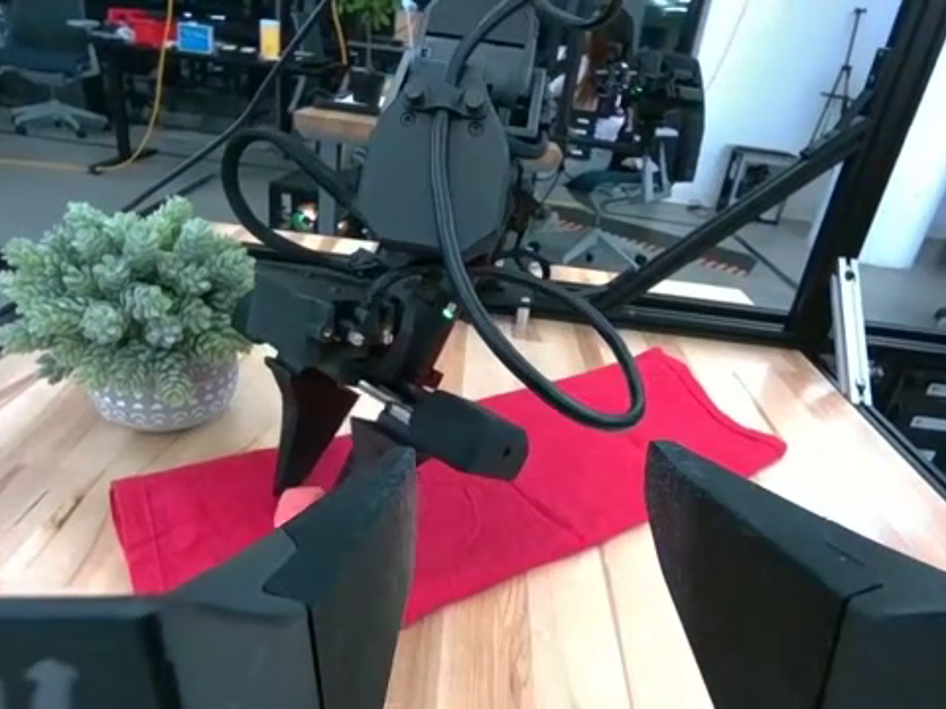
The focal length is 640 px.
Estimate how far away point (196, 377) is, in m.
0.391
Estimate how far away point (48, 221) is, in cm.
297.8
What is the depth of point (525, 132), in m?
0.308
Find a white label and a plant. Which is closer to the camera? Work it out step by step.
White label: at (939, 390), depth ≈ 69.6 cm
Plant: at (129, 284), depth ≈ 36.2 cm
Comparison: 36.2 < 69.6
Answer: plant
